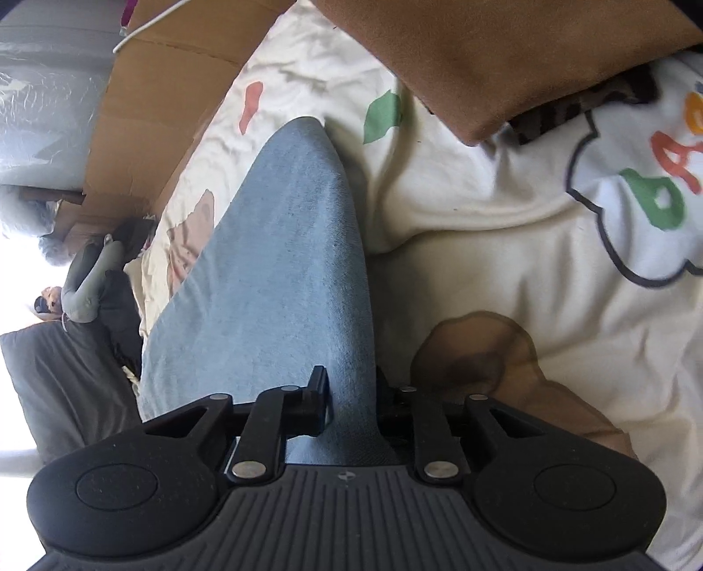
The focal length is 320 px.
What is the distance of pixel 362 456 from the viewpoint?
0.095 m

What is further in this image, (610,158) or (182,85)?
(182,85)

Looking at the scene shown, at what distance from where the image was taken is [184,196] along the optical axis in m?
0.488

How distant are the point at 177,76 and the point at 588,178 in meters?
0.573

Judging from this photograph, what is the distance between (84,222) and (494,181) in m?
0.994

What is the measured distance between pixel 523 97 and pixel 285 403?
14.2 centimetres

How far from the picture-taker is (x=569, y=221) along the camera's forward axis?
0.124m

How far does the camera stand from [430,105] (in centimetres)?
12.6

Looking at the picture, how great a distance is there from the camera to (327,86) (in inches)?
8.90

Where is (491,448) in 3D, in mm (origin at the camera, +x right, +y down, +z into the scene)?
(31, 34, 61)

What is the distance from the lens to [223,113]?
0.395 meters

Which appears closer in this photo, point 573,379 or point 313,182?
point 573,379

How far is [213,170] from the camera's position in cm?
39.6

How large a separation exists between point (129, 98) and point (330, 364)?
2.012ft

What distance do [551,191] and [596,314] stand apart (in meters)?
0.061

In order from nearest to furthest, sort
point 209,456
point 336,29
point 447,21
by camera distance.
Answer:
point 209,456, point 447,21, point 336,29

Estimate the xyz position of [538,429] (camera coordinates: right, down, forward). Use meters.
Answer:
(0.046, 0.033, 0.066)

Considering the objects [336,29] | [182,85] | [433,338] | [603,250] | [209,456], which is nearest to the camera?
[209,456]

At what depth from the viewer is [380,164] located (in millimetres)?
190

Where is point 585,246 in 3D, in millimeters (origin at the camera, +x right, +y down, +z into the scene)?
(106, -22, 120)

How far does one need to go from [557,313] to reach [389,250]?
10.2 centimetres

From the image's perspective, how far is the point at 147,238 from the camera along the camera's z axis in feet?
2.313

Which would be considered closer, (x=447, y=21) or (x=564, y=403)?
(x=447, y=21)
